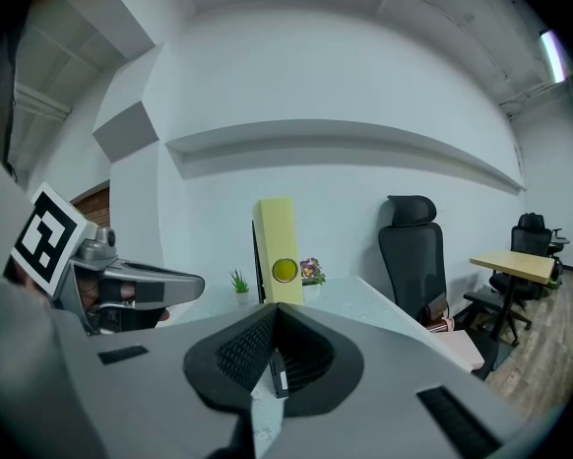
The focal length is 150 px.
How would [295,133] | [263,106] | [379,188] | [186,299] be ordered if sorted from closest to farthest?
1. [186,299]
2. [263,106]
3. [295,133]
4. [379,188]

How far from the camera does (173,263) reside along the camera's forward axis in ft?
1.909

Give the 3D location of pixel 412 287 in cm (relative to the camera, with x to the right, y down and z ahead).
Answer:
(63.9, 28.9, 60.4)

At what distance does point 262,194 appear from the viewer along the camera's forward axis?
0.713 meters

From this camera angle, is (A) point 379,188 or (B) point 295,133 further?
(A) point 379,188

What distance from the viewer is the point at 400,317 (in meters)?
0.353

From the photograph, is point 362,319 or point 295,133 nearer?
point 362,319

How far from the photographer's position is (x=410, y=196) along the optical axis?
699 millimetres

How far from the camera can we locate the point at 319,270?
563mm

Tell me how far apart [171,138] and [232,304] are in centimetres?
78.7

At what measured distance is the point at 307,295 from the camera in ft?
1.787

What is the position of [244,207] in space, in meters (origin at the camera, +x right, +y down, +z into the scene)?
(-0.207, -0.110, 0.713)

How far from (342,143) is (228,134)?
58.0 cm

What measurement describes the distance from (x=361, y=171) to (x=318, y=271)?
1.888 ft

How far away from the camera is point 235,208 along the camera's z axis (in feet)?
2.334

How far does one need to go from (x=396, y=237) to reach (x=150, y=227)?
1.153m

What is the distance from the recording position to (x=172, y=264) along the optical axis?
0.575 metres

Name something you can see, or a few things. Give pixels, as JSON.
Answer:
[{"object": "folder", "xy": [277, 248]}]
